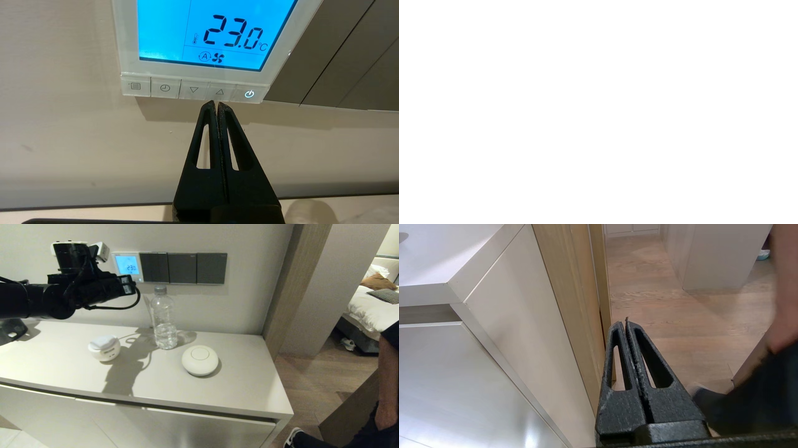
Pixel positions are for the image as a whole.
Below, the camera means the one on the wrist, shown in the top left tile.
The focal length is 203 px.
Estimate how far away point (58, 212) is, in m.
0.22
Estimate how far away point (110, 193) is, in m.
0.27
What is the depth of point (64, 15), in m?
0.10
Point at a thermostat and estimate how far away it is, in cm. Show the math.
Pixel: (131, 67)
Opposite edges: (118, 52), (291, 52)
Apparent span = 291 − 118 = 173 px
Real span ≈ 8.6 cm
Distance = focal length × real span / apparent span = 203 × 8.6 / 173 = 10.1 cm
